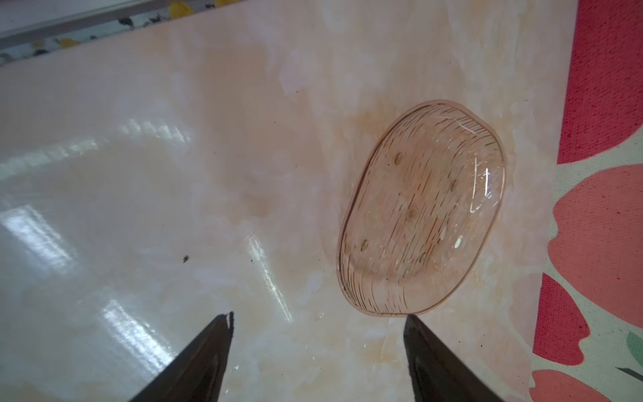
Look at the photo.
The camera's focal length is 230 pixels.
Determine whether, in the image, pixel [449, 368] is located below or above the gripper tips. below
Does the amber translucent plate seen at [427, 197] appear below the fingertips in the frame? no
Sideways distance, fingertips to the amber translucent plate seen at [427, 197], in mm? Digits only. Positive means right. 88
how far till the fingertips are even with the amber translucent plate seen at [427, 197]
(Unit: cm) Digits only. 9.7
